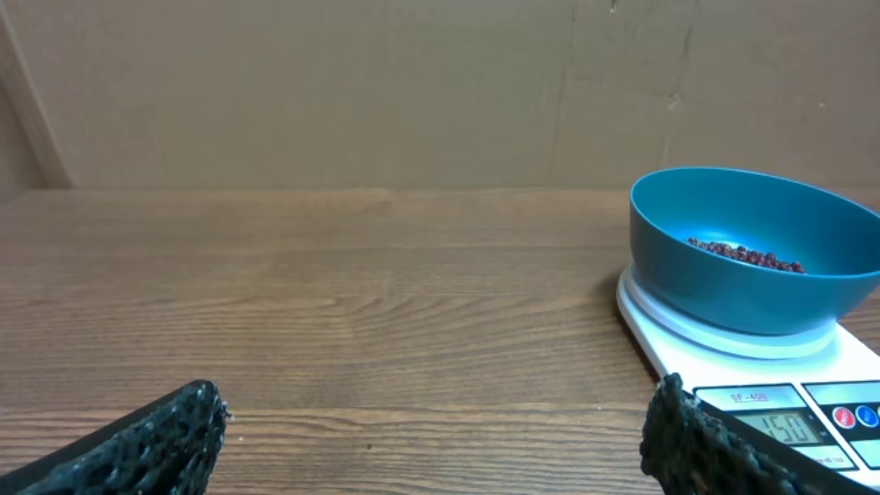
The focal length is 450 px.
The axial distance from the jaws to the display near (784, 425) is 12.0cm.
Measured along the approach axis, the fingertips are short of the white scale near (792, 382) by 14.9cm.
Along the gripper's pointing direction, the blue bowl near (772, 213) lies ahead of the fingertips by 28.0cm.
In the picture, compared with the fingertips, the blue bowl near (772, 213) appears higher.
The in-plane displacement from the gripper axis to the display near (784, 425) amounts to 20.5cm to the right and 13.8cm down.
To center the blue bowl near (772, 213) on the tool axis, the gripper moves 28.0cm to the right and 6.6cm down.
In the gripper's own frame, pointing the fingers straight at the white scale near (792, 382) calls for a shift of 22.8cm to the right and 13.2cm down.
